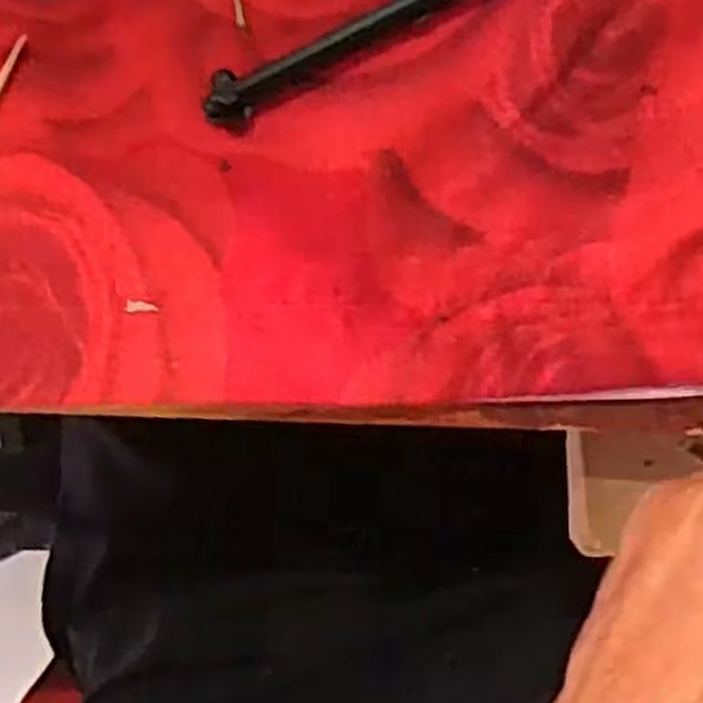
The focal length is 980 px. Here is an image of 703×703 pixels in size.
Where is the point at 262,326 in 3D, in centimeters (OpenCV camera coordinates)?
(-2.0, -0.6, 21.6)

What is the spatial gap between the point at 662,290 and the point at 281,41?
9.9cm

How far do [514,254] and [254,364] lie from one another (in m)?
0.062

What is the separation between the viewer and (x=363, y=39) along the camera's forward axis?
0.214m

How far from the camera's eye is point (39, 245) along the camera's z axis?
0.217m

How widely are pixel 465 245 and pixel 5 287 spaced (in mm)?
102

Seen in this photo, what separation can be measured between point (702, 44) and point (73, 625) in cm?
26.3

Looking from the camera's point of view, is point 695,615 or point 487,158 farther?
point 487,158

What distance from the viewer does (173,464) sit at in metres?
0.309

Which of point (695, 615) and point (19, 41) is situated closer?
point (695, 615)

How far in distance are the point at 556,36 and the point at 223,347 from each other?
99mm

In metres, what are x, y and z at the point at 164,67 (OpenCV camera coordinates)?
(-0.041, -0.063, 0.214)

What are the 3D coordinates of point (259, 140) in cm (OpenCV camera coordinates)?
(-2.0, -4.7, 21.5)

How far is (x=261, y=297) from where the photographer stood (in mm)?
216

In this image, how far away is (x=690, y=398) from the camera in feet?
0.711

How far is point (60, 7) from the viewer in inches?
8.36

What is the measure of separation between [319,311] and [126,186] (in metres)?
0.051

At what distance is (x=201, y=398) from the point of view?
218 mm

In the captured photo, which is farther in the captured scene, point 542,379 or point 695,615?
point 542,379

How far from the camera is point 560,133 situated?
211mm

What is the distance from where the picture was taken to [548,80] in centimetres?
20.8
